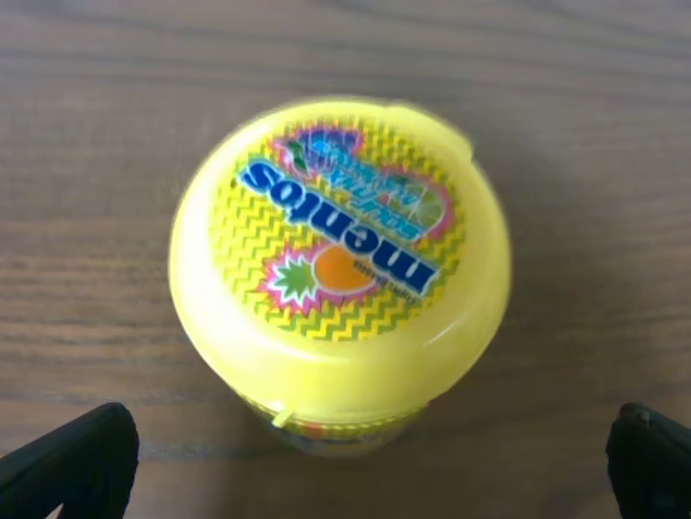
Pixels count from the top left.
fingertips to the container @ (340, 263) (meters): 0.043
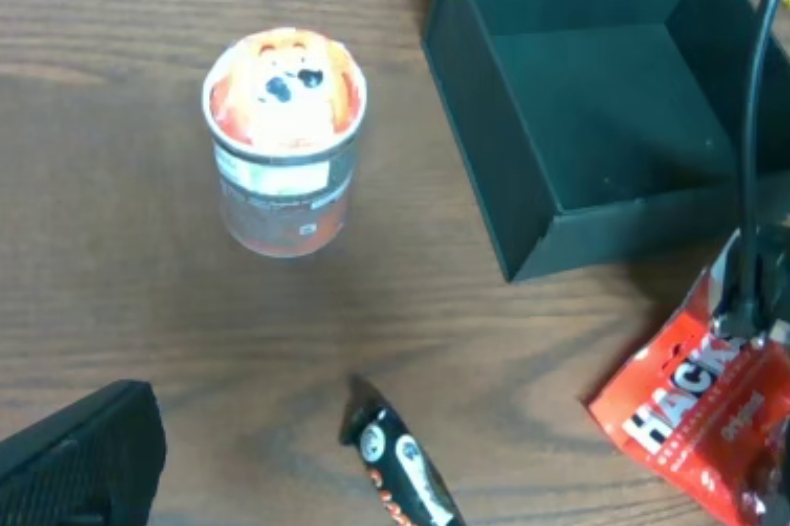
fingertips to the container @ (283, 84) (meters): 0.235
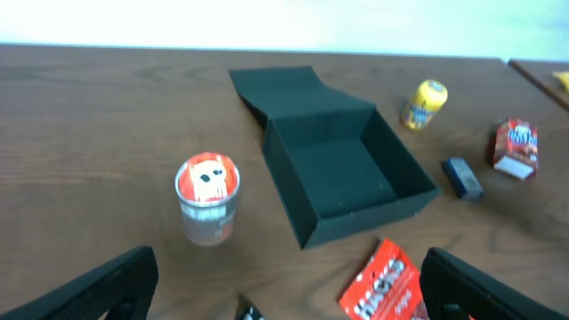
fingertips to the box @ (354, 185) (meters): 0.400
